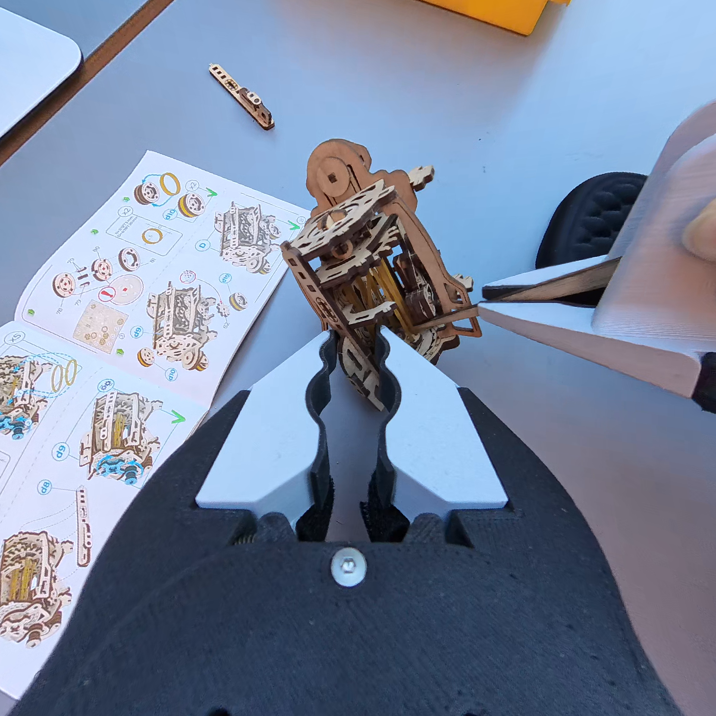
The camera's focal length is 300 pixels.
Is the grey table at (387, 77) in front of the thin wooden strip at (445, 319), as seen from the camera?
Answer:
No.
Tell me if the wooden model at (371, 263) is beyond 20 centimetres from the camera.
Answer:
No.
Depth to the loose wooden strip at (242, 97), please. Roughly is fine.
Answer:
I'd say 24 centimetres.
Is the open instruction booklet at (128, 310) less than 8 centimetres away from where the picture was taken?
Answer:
No.
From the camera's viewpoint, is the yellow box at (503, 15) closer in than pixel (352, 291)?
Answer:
No.
